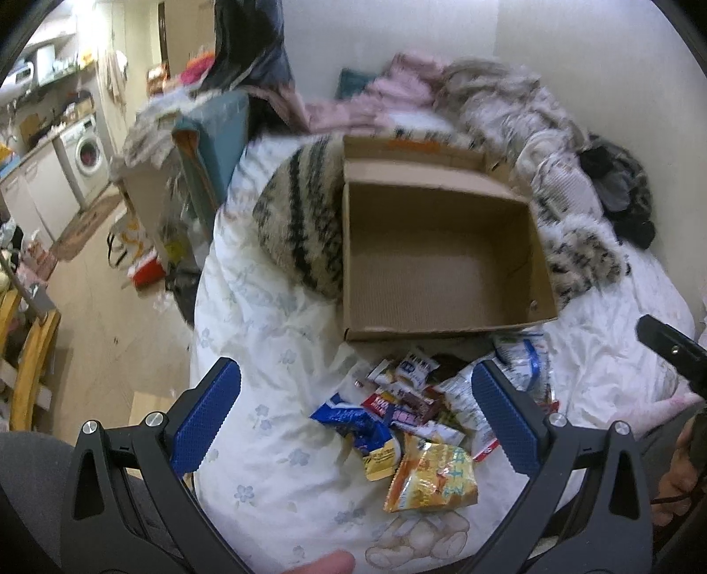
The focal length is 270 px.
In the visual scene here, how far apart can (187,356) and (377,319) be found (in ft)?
2.527

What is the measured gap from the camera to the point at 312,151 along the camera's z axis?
1.461 ft

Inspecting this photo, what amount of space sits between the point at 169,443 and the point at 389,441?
0.223 meters

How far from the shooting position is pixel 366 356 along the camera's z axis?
331mm

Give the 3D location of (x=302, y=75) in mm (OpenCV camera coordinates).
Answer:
(-315, -1240, 1255)

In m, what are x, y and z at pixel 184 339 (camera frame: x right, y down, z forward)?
(-0.613, 0.204, 0.825)

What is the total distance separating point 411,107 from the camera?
124.1 cm

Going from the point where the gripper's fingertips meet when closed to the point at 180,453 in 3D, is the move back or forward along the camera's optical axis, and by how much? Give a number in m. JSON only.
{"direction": "back", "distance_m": 0.075}

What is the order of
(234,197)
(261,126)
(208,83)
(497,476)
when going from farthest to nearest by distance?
(261,126) > (208,83) > (234,197) > (497,476)

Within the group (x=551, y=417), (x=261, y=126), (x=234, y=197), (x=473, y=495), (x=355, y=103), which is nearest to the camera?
(x=551, y=417)

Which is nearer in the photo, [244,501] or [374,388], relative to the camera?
[244,501]

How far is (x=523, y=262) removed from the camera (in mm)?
365

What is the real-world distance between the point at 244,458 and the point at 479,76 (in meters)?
1.565

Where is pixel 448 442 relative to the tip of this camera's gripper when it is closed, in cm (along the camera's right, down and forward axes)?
(9.8, 13.2, 10.8)

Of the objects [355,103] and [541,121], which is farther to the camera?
[355,103]

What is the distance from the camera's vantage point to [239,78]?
65.6 centimetres

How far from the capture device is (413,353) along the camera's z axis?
0.322 m

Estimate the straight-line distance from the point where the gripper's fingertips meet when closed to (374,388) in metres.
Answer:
0.200

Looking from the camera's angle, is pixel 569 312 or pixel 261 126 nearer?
pixel 569 312

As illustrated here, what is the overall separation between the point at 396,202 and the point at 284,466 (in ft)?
1.168

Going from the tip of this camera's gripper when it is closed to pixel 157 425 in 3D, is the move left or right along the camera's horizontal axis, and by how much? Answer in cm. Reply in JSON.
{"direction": "left", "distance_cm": 6.0}

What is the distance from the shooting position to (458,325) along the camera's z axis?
37.0cm

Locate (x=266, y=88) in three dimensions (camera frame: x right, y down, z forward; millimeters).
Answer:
(-303, -662, 717)

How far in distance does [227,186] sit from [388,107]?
3.376 feet

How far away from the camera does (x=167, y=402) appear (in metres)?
0.549

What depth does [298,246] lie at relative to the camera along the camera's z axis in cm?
36.5

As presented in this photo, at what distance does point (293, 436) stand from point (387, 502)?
12.8 centimetres
